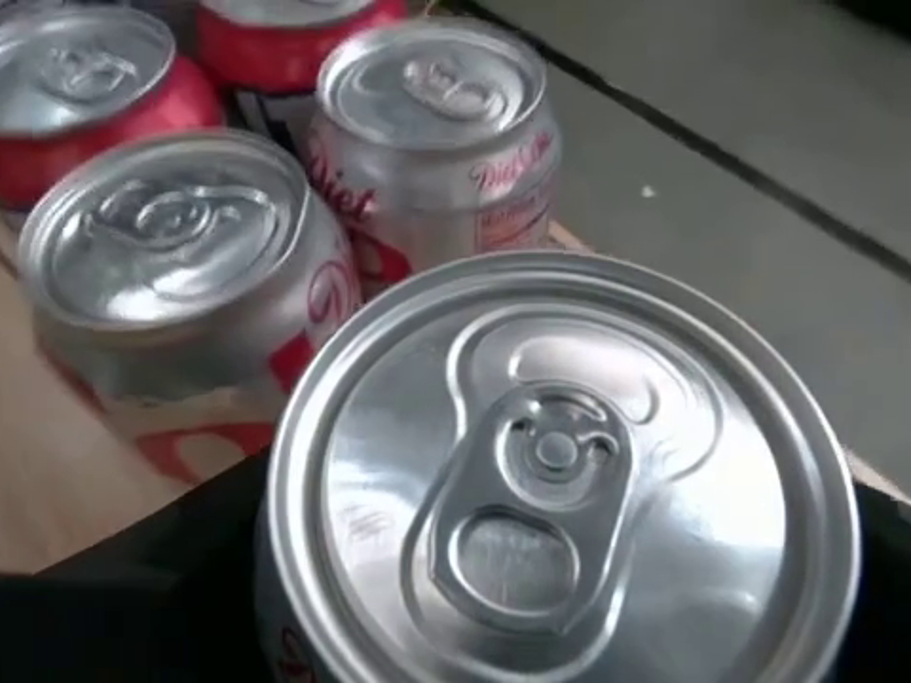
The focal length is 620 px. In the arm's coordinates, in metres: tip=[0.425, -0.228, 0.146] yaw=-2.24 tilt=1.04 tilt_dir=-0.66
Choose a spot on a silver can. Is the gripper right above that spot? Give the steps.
Silver can: at (557, 473)
Spot straight below the gripper: (528, 446)
Error right in the image ≈ -0.002 m
Error up in the image ≈ -0.025 m
Image right, in the arm's axes = (cos(yaw), sin(yaw)) = (cos(-2.24), sin(-2.24)) = (-0.620, -0.784)
Image up, in the arm's axes = (-sin(yaw), cos(yaw)) = (0.784, -0.620)
Move = error right · image right + error up · image up = -0.002 · (-0.620, -0.784) + (-0.025) · (0.784, -0.620) = (-0.018, 0.017) m
New position = tip + move = (0.425, -0.228) + (-0.018, 0.017) = (0.407, -0.211) m
Length of the move = √((-0.018)² + 0.017²) = 0.025 m
Lined up (within 0.02 m)? 0.025 ≥ 0.02, so no
